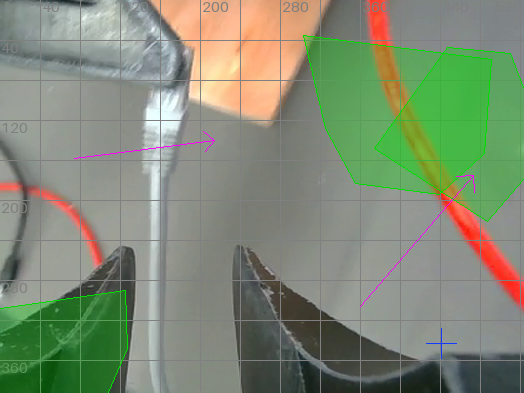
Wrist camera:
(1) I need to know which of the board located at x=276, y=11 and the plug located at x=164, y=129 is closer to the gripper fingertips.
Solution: the plug
